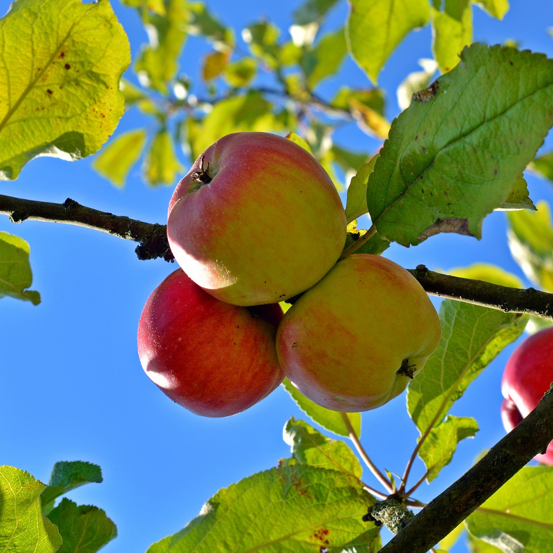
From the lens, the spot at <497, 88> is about 30.1 centimetres away.
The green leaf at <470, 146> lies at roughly 31.0 centimetres from the camera.
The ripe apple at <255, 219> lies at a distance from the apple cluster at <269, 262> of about 1.7 centimetres.
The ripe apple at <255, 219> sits 32.3 centimetres from the camera.
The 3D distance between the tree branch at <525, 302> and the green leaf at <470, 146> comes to 7.3 centimetres.
